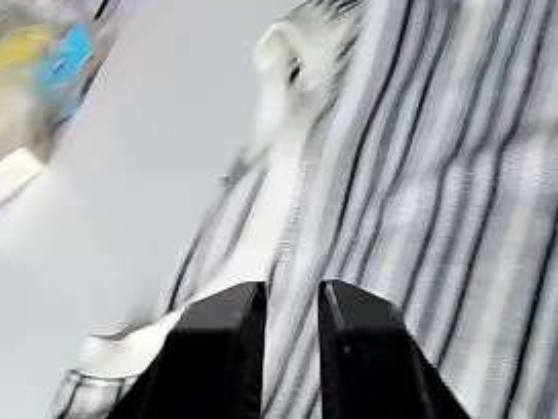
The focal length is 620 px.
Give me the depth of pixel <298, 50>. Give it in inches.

Approximately 13.7 in

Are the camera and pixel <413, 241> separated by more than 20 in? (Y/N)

N

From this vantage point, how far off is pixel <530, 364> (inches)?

Approximately 6.0 in

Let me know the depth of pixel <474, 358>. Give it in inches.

Approximately 6.4 in

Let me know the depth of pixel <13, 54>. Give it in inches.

Approximately 24.0 in

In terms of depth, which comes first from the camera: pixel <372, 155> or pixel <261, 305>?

Pixel <261, 305>

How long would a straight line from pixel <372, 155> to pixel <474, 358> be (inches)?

Approximately 4.3 in

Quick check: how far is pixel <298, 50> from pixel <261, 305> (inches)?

Approximately 10.8 in

